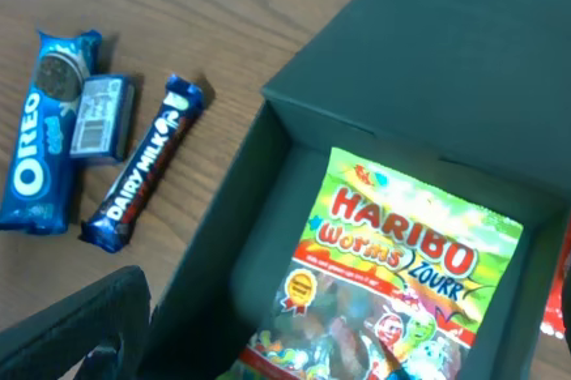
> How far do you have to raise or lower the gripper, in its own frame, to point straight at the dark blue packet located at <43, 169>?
Move 86 millimeters down.
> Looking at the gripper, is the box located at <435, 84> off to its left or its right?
That's right.
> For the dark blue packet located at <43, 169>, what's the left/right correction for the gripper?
244 millimeters left or so.
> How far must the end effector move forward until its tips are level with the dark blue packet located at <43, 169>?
222 millimeters in the pointing direction.
